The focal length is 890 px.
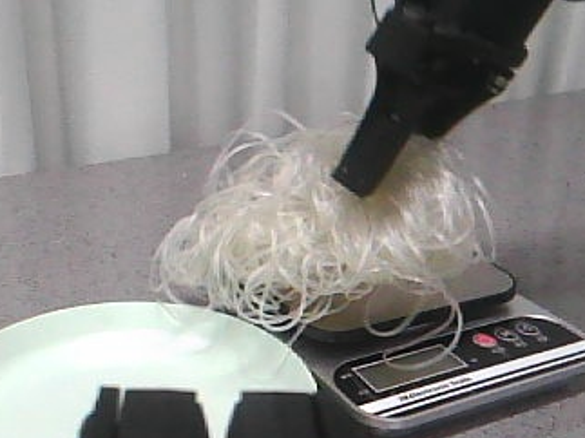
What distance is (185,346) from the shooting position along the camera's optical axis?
0.475 metres

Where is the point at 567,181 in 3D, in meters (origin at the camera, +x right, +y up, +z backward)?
(0.227, 0.030, -0.762)

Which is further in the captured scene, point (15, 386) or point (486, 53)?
point (15, 386)

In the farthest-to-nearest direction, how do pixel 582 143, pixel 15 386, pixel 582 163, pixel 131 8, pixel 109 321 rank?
pixel 582 143 → pixel 582 163 → pixel 131 8 → pixel 109 321 → pixel 15 386

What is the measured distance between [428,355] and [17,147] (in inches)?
17.30

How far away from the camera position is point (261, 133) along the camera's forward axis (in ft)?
2.803

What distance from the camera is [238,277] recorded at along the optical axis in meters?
0.455

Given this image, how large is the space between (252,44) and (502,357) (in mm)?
464

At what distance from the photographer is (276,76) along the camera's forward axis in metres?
0.851

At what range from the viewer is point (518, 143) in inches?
33.89

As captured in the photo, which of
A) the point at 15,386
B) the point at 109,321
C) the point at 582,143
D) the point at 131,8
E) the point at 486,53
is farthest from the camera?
the point at 582,143

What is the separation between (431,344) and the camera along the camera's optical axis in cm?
46.1

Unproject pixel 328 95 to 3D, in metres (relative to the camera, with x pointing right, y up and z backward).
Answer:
(0.036, 0.125, -0.909)

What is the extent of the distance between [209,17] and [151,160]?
0.475 feet

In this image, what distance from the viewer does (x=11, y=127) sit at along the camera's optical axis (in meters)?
0.732

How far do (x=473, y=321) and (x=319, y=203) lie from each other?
11.0 centimetres

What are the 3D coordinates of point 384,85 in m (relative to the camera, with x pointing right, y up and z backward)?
(0.042, 0.061, -0.412)

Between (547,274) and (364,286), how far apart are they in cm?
20.1

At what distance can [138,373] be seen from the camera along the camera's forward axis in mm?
457

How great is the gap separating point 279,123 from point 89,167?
7.80 inches

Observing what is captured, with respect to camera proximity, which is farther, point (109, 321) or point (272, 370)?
point (109, 321)

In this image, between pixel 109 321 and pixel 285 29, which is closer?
pixel 109 321

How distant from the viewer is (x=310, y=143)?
0.475 m
